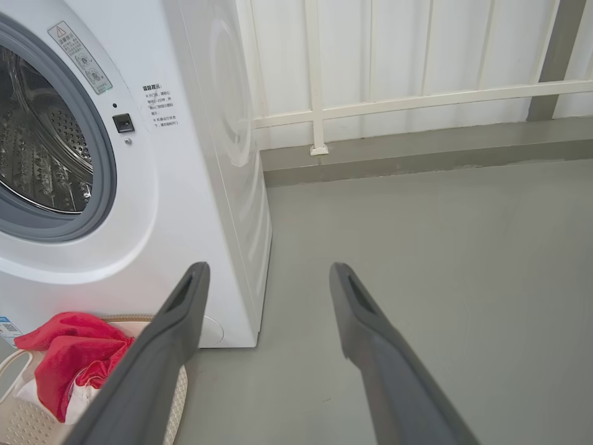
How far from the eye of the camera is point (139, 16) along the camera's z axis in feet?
1.02

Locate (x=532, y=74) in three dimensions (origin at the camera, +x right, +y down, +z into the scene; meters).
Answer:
(0.918, -0.575, 1.298)

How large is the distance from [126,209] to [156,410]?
465mm

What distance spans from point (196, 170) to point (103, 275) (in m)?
0.29

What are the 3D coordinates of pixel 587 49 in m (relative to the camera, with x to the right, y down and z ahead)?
(1.120, -0.665, 1.276)

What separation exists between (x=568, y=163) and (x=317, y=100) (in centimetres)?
97.1

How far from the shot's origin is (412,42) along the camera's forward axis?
4.005 ft

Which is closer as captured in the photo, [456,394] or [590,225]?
[456,394]

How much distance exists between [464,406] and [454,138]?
1.13 m

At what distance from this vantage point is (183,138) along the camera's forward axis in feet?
1.24

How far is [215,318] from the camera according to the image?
1.820ft

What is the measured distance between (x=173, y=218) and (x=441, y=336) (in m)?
0.56

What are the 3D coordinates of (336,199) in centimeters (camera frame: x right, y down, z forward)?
(15.0, -8.4, 119.0)

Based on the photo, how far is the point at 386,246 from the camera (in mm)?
904

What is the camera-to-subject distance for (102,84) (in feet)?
1.18

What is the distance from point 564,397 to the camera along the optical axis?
498mm

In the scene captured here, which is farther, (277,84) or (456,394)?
(277,84)

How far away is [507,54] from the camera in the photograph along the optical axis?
126.0cm

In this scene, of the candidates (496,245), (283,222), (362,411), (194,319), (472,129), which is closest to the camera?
(194,319)

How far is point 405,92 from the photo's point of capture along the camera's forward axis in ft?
4.31

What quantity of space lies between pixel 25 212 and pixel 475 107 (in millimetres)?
1619

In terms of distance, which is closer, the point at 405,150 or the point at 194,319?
the point at 194,319

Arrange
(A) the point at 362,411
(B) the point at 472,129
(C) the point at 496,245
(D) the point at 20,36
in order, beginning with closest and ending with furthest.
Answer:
(D) the point at 20,36
(A) the point at 362,411
(C) the point at 496,245
(B) the point at 472,129
